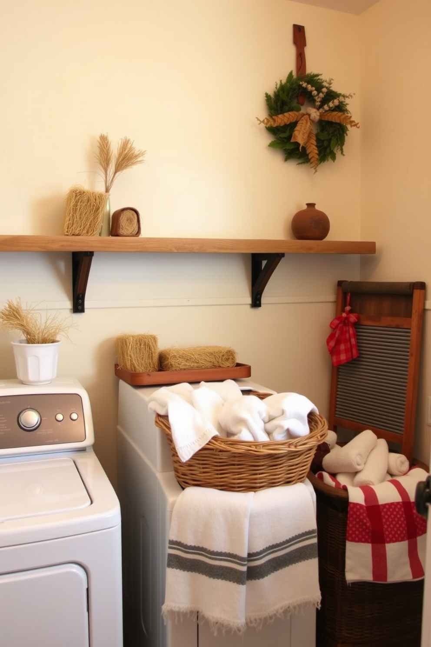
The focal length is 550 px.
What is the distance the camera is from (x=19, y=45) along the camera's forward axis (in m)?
1.99

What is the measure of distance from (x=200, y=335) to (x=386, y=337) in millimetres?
771

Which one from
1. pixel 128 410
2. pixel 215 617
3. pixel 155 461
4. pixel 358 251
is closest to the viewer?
pixel 215 617

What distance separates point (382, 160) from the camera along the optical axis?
2.42 meters

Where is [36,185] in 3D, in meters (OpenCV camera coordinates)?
(-0.66, -0.51, 2.04)

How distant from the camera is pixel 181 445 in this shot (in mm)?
1410

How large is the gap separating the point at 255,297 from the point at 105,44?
1161 mm

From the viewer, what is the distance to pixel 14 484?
58.5 inches

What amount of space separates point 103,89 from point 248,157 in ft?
2.13

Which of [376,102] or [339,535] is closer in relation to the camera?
[339,535]

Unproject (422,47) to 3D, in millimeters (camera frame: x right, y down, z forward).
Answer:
(802, -1068, 2148)

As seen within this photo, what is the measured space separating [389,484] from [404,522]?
0.38 ft

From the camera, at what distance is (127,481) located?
2021 millimetres

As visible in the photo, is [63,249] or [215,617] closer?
[215,617]

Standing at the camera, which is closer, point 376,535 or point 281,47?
point 376,535

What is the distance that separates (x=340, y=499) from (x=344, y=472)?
20 cm

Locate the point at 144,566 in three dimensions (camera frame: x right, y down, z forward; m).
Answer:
(-0.23, 0.78, 1.77)

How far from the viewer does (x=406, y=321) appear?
7.27ft

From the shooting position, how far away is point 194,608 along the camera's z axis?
55.7 inches

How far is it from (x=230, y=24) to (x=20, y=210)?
3.84 feet

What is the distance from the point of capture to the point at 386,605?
180cm

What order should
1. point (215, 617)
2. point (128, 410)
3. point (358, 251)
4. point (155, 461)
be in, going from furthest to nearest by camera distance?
point (358, 251) > point (128, 410) > point (155, 461) > point (215, 617)

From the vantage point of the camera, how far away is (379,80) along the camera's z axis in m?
2.42
